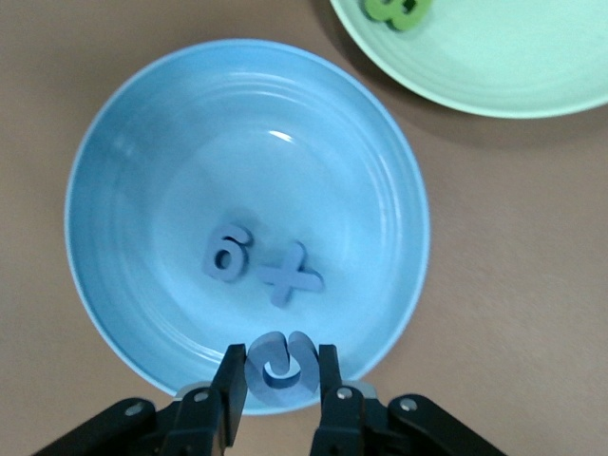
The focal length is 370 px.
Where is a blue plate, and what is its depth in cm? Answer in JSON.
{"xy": [248, 133], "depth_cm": 21.3}
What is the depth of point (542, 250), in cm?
20.0
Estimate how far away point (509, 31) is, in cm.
19.1
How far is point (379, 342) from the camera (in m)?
0.193
